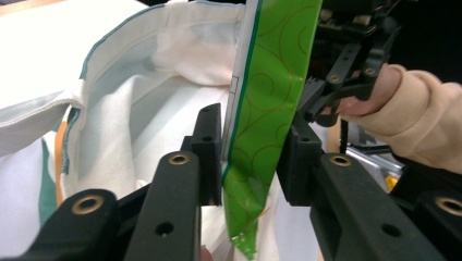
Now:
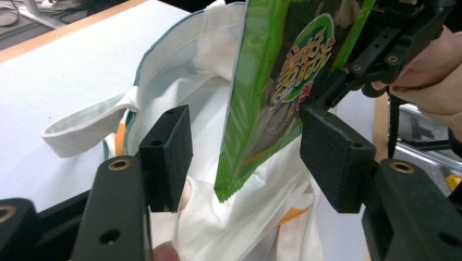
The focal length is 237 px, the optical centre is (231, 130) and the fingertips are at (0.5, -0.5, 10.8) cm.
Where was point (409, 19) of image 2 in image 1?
[365, 36]
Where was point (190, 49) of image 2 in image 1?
[148, 44]
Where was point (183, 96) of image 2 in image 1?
[139, 94]
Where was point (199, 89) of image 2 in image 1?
[158, 88]
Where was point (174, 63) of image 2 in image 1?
[130, 58]
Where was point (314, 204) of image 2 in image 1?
[270, 209]
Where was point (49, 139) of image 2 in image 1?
out of view
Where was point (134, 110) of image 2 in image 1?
[78, 106]
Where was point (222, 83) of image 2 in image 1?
[183, 83]
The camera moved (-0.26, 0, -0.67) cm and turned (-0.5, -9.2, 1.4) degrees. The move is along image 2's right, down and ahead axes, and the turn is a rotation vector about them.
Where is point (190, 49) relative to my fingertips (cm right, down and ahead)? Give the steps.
Match in image 1: (148, 44)
Lens distortion: small
Corrected for the turn = (148, 44) rotated by (0.5, 9.2, -1.4) degrees = (187, 47)
Shift in x = 187 − 190 = -3 px, too small to triangulate
Estimated depth ≈ 28.1 cm
Right of the camera = (x − centre x) × depth / focal length = (190 − 231) × 28.1 / 237 = -4.9 cm
Down from the camera = (y − centre y) × depth / focal length = (49 − 130) × 28.1 / 237 = -9.6 cm
Offset = (right, down, depth) − fingertips = (-4.9, -9.6, 28.1) − (0.5, -0.5, 10.8) = (-5.4, -9.1, 17.3) cm
Between the fingers? no
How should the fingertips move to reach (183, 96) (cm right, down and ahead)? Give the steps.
Match in image 1: (139, 94)
Lens distortion: small
Corrected for the turn = (139, 94) rotated by (0.5, 9.2, -1.4) degrees = (180, 95)
Shift in x = 180 − 183 = -3 px, too small to triangulate
Estimated depth ≈ 27.1 cm
Right of the camera = (x − centre x) × depth / focal length = (183 − 231) × 27.1 / 237 = -5.5 cm
Down from the camera = (y − centre y) × depth / focal length = (96 − 130) × 27.1 / 237 = -3.9 cm
Offset = (right, down, depth) − fingertips = (-5.5, -3.9, 27.1) − (0.5, -0.5, 10.8) = (-6.0, -3.4, 16.3) cm
Between the fingers? no
